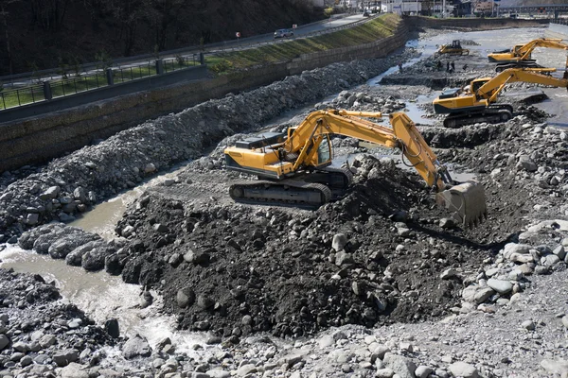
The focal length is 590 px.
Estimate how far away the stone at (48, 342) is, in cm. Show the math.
Opposite edges: (39, 344), (55, 336)
Real size ≈ 35.0 cm
Size in the image = sqrt((55 - 39)^2 + (344 - 336)^2) = 18 px
Distance = focal length * real size / size in the image = 590 * 35.0 / 18 = 1147.2 cm
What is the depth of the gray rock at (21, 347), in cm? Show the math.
Opposite edges: (12, 345), (30, 349)
Real size ≈ 36.4 cm
Size in the image = sqrt((30 - 12)^2 + (349 - 345)^2) = 18 px
Distance = focal length * real size / size in the image = 590 * 36.4 / 18 = 1193.1 cm
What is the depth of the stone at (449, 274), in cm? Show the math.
Opposite edges: (440, 275), (457, 272)
Real size ≈ 37.4 cm
Size in the image = sqrt((457 - 440)^2 + (275 - 272)^2) = 17 px
Distance = focal length * real size / size in the image = 590 * 37.4 / 17 = 1298.0 cm
